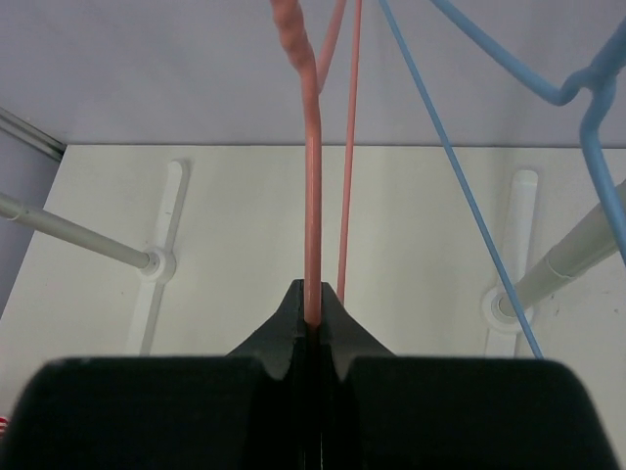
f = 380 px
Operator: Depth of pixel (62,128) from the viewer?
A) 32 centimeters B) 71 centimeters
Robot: B
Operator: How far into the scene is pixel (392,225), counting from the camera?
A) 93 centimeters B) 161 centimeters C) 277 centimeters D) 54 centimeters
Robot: D
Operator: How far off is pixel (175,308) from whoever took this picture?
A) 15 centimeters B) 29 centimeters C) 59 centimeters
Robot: C
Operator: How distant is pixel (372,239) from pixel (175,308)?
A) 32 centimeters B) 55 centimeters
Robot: A
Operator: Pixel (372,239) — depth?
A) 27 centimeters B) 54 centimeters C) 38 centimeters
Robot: B
